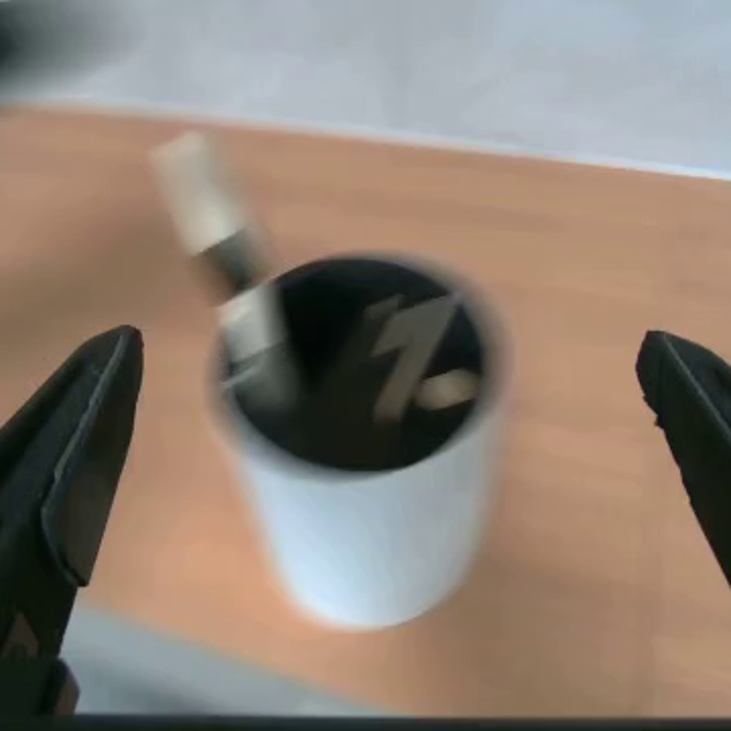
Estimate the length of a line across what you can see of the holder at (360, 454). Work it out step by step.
Physical size ≈ 23.8 cm
Endpoints: (360, 258), (360, 628)
Size in pixels = 628 − 258 = 370 px
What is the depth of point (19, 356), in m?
0.648
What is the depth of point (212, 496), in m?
0.523
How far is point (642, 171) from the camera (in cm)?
72.6
